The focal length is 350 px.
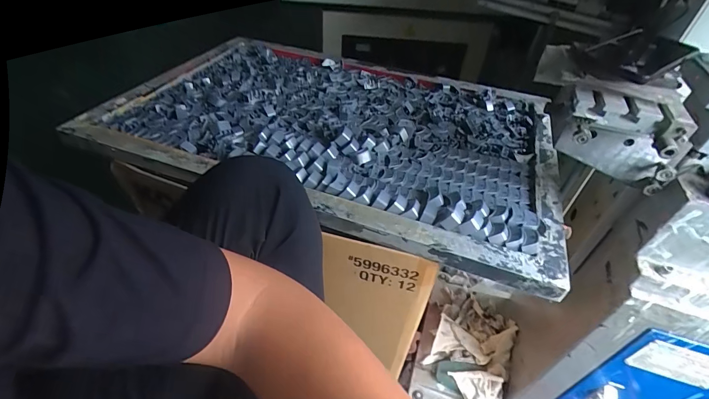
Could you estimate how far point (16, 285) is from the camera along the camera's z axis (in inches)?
6.69

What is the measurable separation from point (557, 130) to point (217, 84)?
67.9 centimetres

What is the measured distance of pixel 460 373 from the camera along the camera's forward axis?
0.866 meters

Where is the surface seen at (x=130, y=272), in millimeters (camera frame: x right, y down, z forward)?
(-127, 41, 199)

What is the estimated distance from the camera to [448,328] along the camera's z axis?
93.0 centimetres

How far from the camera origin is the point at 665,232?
46.2cm

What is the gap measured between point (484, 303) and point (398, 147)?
612mm

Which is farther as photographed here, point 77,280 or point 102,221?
point 102,221

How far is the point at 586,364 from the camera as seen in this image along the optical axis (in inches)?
24.07

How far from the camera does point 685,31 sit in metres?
0.722

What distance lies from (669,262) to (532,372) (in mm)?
450

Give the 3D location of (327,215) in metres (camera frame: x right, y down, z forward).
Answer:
(-0.040, 0.024, 0.523)

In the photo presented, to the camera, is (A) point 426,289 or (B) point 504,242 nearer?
(B) point 504,242

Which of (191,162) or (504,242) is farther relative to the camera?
(191,162)

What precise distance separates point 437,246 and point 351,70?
24.54 inches

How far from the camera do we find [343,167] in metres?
0.618

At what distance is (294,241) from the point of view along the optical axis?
0.338m

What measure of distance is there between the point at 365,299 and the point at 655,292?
41.8 centimetres

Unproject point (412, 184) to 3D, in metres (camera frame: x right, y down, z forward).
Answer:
(0.099, -0.025, 0.599)

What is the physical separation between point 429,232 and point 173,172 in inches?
16.80

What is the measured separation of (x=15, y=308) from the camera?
0.559 ft

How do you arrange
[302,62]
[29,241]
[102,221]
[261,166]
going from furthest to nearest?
1. [302,62]
2. [261,166]
3. [102,221]
4. [29,241]

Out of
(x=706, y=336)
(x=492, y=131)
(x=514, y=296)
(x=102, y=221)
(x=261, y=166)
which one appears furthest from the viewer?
(x=514, y=296)
